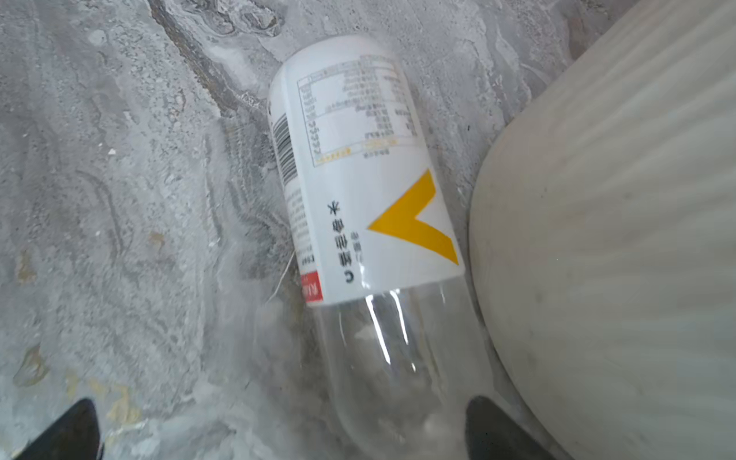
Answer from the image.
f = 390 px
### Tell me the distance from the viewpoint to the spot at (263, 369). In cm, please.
18.1 cm

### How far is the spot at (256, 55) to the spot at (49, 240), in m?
0.148 m

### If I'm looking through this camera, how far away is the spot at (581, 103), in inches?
6.6 in

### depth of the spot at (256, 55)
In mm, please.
219 mm

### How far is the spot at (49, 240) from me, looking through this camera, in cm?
15.9 cm

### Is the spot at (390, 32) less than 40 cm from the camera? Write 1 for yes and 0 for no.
1

